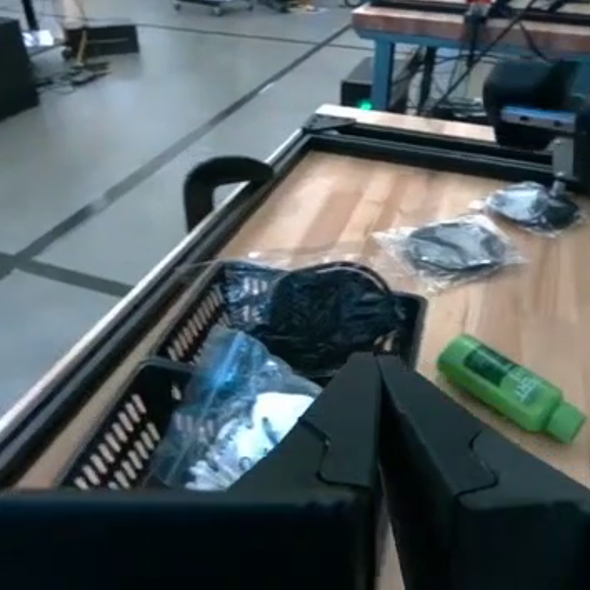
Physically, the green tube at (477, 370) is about 99 millimetres in length.
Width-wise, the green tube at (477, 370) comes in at 34 millimetres.
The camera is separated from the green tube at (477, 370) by 373 millimetres.
